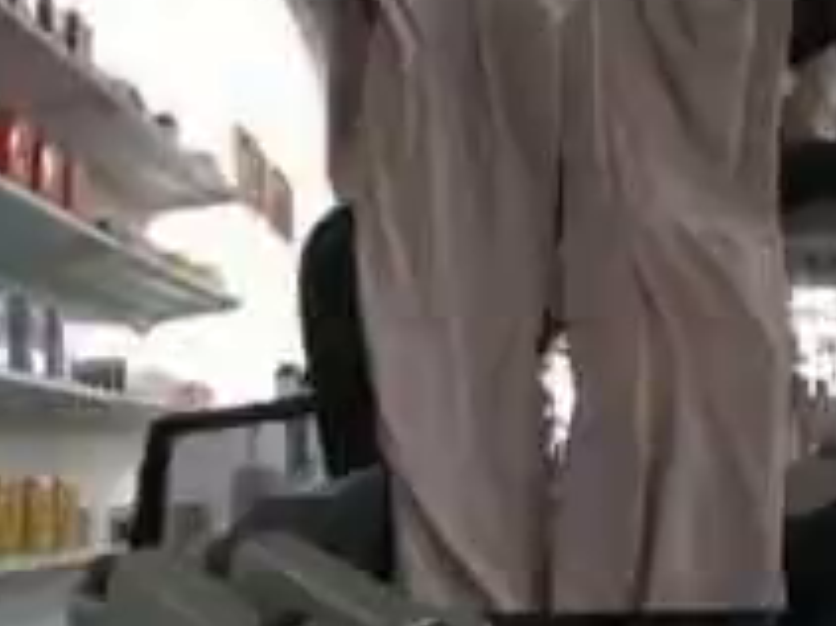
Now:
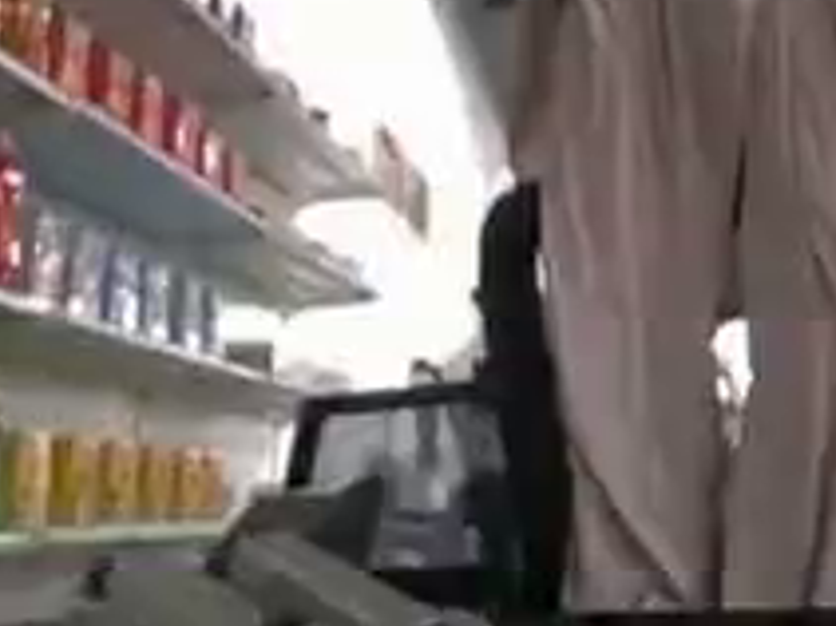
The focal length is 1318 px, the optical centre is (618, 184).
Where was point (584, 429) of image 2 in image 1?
[404, 451]
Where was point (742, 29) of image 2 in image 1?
[555, 43]
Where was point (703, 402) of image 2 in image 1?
[528, 416]
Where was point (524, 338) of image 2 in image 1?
[345, 364]
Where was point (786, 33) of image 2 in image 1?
[599, 45]
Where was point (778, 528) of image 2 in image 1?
[606, 535]
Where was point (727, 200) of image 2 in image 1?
[546, 214]
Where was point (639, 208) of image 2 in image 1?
[457, 227]
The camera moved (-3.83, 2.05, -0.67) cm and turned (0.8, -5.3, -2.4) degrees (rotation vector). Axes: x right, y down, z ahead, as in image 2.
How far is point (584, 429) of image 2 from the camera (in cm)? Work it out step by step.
In image 1: (404, 451)
Lens distortion: small
Corrected for the turn = (404, 451) rotated by (-0.8, 5.3, 2.4) degrees = (516, 461)
Shift in x = 516 - 584 = -68 px
Pixels from centre = 516 - 618 = -102 px
Depth = (focal length · move right - pixels from centre · move ahead) / shift = (1318 · (-3.83) - (-102) · (-0.67)) / (-68) = (-5047.94 - 68.34) / (-68) = -5116.28 / (-68) = 75.2 cm
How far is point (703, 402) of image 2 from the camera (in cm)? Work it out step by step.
In image 1: (528, 416)
Lens distortion: small
Corrected for the turn = (528, 416) rotated by (-0.8, 5.3, 2.4) degrees = (640, 433)
Shift in x = 640 - 703 = -63 px
Pixels from centre = 640 - 618 = 22 px
Depth = (focal length · move right - pixels from centre · move ahead) / shift = (1318 · (-3.83) - 22 · (-0.67)) / (-63) = (-5047.94 - (-14.74)) / (-63) = -5033.2 / (-63) = 79.9 cm
